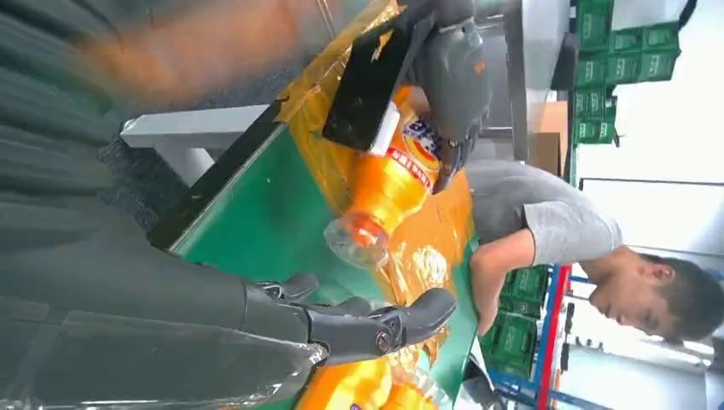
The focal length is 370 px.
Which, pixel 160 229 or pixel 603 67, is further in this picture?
pixel 603 67

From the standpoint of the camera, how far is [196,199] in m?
0.27

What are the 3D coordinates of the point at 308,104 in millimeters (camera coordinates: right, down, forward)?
(-47, -91, 326)

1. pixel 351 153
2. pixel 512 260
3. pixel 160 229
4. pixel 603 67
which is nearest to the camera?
pixel 160 229

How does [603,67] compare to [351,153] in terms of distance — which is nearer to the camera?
[351,153]

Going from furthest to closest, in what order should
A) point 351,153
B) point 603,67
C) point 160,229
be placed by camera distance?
1. point 603,67
2. point 351,153
3. point 160,229

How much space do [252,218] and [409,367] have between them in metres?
0.38

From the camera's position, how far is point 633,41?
272.2 cm

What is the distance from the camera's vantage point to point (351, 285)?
418 millimetres

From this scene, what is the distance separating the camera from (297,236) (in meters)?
0.33

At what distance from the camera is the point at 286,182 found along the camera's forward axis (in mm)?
313

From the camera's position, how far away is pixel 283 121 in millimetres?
308

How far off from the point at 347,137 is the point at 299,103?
55mm

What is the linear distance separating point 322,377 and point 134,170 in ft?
2.55

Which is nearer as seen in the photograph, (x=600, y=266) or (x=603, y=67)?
(x=600, y=266)

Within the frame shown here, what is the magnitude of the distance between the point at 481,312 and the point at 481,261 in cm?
16.3

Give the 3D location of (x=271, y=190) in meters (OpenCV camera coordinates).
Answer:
(-0.074, -0.014, 0.300)

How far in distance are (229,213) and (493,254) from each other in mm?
636

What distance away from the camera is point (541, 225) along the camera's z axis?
78.8 cm

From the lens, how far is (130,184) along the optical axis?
0.86 m

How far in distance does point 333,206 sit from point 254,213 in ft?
0.33

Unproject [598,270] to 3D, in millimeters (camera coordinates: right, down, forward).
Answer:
(556, 147, 863)

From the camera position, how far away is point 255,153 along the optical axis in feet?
0.94
